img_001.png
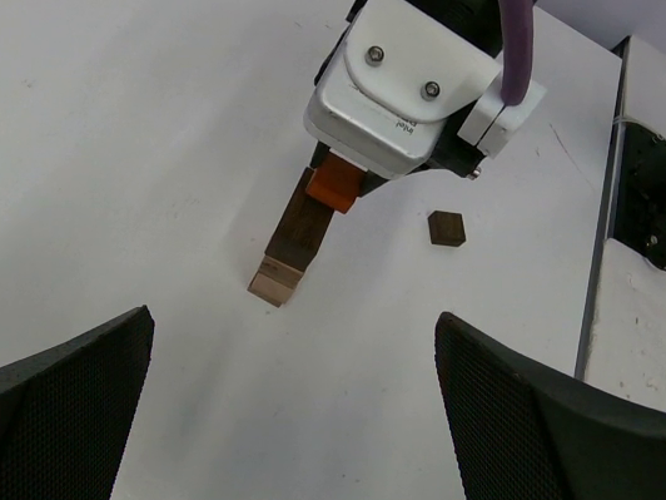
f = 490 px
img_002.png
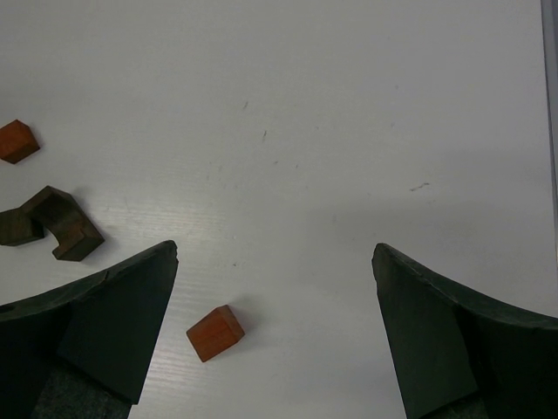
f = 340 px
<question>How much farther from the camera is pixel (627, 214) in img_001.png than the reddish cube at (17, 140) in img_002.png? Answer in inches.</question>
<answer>10 inches</answer>
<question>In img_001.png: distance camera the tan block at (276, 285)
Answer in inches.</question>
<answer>14 inches</answer>
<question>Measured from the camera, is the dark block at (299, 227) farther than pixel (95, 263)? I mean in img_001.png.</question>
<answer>no</answer>
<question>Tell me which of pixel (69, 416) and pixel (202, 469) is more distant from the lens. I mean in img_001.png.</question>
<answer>pixel (202, 469)</answer>
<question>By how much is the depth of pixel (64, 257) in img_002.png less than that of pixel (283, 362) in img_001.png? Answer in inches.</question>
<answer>4 inches</answer>
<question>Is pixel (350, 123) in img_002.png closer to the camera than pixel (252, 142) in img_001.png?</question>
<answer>yes</answer>
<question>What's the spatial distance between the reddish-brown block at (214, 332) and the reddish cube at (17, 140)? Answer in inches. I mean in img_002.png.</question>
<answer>10 inches</answer>
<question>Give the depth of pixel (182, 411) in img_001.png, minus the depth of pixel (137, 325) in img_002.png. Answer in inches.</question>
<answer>9 inches</answer>
